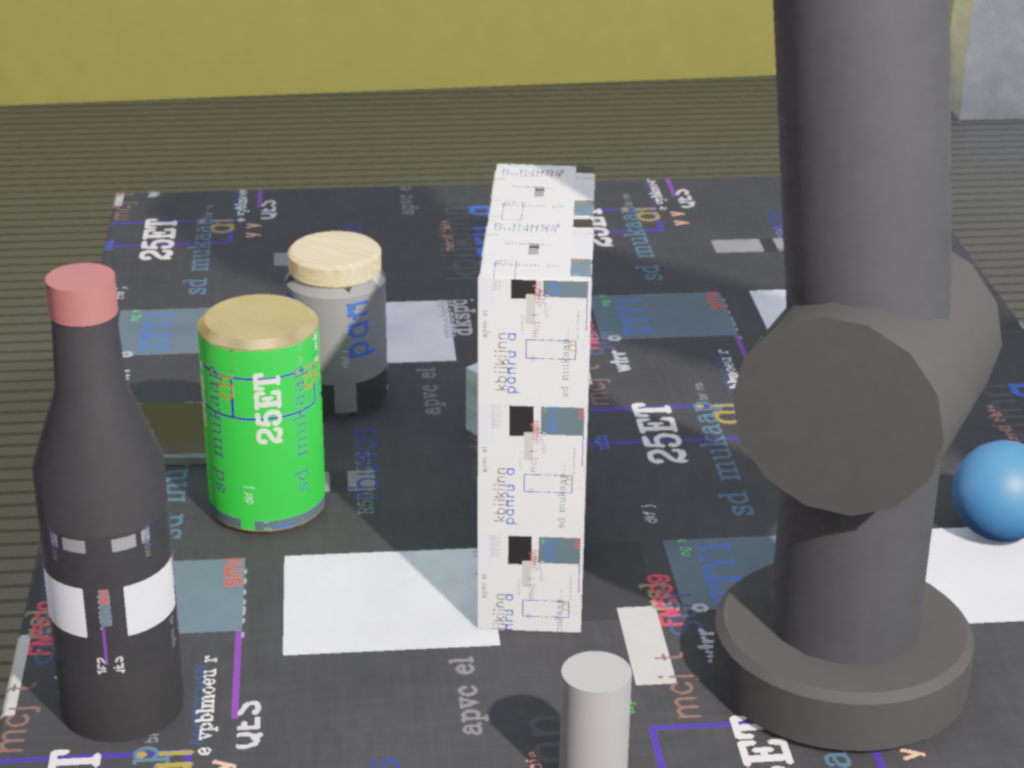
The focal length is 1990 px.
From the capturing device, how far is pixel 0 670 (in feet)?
7.674

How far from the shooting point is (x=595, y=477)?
1.181 m

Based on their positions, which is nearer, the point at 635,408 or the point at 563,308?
the point at 563,308

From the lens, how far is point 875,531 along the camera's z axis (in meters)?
0.920

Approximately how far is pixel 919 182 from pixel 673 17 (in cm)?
343.1

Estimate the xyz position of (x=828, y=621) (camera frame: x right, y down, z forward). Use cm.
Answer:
(15.1, 11.3, 94.7)

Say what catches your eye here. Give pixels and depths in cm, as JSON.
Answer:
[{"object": "bottle", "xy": [104, 526], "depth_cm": 89.7}, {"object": "box", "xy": [534, 397], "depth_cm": 97.4}]

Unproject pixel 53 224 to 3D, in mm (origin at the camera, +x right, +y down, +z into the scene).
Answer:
(-815, -284, 3531)

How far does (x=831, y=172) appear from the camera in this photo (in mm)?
850

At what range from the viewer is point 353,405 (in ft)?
4.056

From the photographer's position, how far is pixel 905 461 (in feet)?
2.868

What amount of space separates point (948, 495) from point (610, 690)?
35.8 centimetres

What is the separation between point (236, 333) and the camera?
1071 millimetres

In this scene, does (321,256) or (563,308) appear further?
(321,256)

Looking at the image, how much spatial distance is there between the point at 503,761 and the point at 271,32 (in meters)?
3.317

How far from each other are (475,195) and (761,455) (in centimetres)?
70.7

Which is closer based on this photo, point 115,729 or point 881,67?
point 881,67

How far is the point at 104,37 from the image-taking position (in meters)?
4.049
